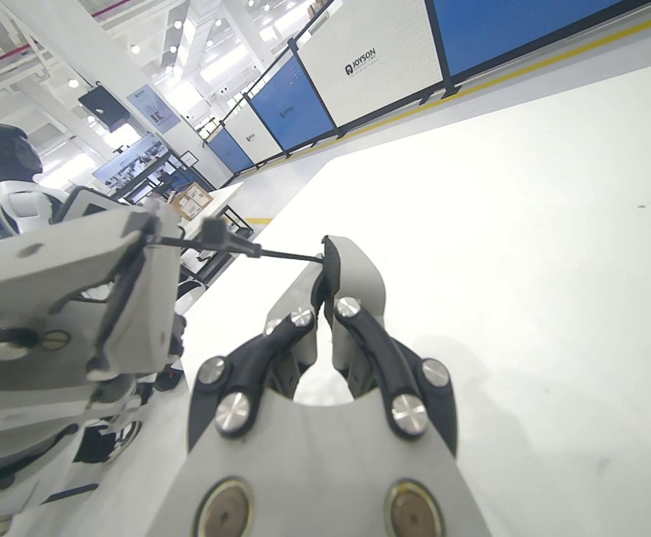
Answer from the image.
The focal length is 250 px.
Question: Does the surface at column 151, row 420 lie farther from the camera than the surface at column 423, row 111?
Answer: no

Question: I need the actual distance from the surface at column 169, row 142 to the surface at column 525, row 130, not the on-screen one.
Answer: 5.42 m

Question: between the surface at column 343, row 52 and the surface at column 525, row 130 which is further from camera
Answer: the surface at column 343, row 52

